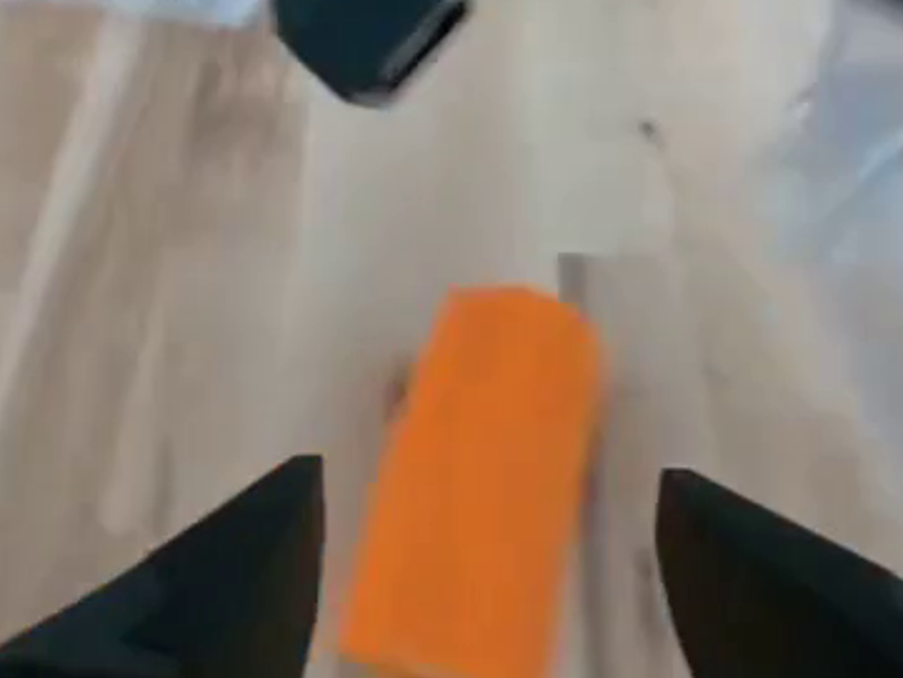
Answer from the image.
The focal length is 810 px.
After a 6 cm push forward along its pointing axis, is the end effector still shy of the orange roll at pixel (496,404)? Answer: yes
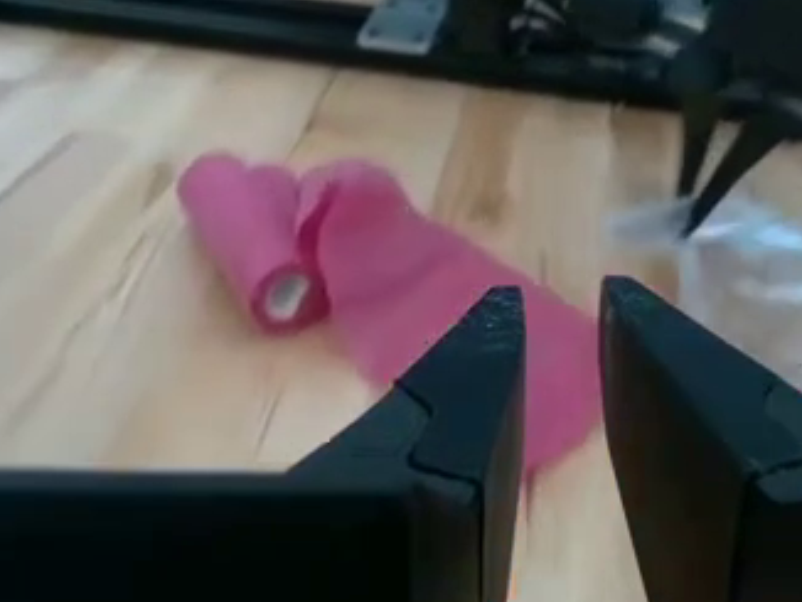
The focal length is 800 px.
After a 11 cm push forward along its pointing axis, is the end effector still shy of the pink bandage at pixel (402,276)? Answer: yes
